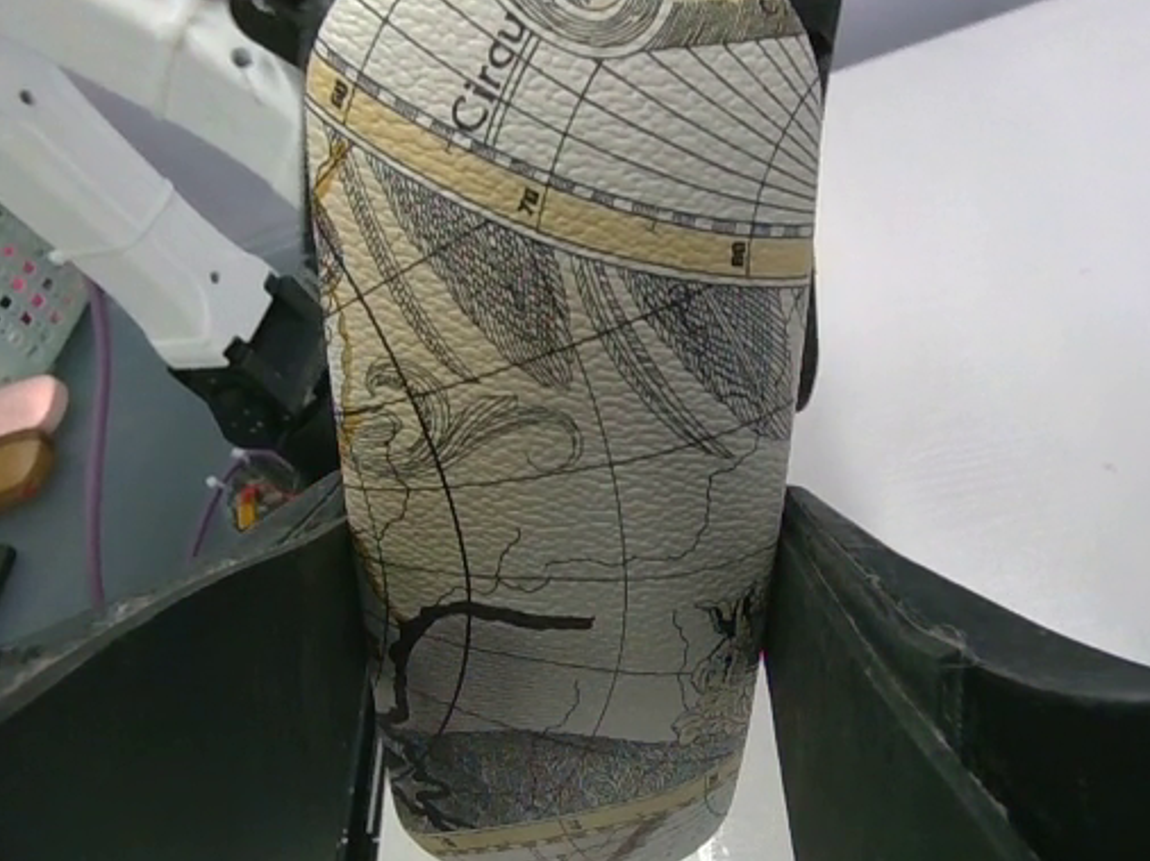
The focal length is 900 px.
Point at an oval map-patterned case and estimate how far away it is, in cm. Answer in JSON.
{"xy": [569, 98], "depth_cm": 9.7}
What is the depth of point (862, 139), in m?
0.60
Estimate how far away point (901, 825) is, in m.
0.08
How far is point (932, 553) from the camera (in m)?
0.42
